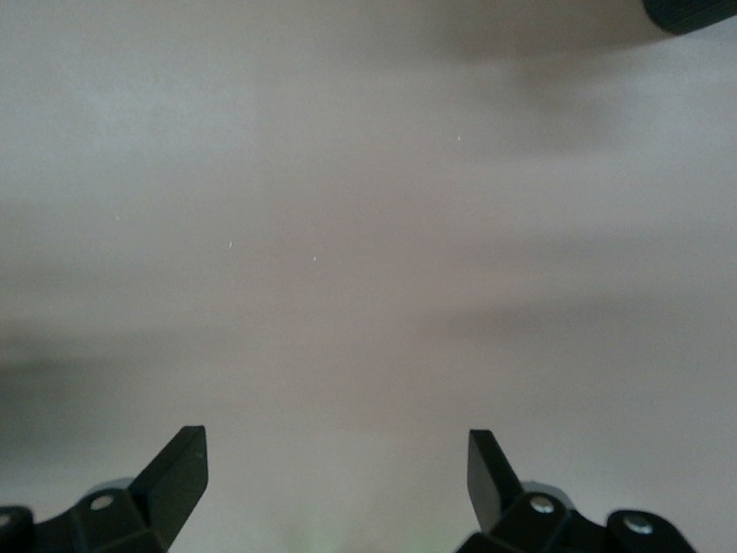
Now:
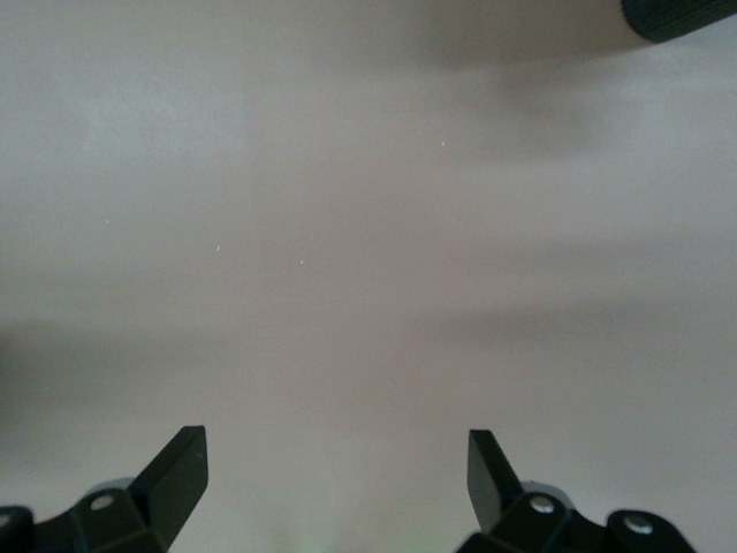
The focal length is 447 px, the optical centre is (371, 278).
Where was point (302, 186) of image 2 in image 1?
[315, 181]
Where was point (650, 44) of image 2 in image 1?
[670, 36]
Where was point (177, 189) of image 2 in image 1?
[189, 185]
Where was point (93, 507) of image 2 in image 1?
on the gripper
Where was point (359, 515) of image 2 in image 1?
[371, 512]
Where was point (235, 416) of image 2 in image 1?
[247, 414]
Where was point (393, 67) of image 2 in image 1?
[409, 60]
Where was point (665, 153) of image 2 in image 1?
[683, 148]
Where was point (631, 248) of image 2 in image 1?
[648, 244]
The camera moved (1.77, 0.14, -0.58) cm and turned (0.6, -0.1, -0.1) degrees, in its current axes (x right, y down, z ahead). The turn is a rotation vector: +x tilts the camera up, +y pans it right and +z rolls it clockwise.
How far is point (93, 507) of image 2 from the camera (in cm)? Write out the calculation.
Match in image 1: it moves with the camera, so can't triangulate
Estimated depth ≈ 10.8 cm
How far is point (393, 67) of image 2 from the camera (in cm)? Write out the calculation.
Match in image 1: (409, 60)
Lens distortion: small
Without the rotation = (409, 60) rotated by (-0.6, 0.1, 0.1) degrees = (410, 66)
Disparity in x = 410 - 393 = 17 px
Pixels from centre = 410 - 371 = 39 px
Depth = (focal length × move right - pixels from centre × move ahead) / disparity = (447 × 1.77 - 39 × (-0.58)) / 17 = (791.19 - (-22.62)) / 17 = 813.81 / 17 = 47.9 cm
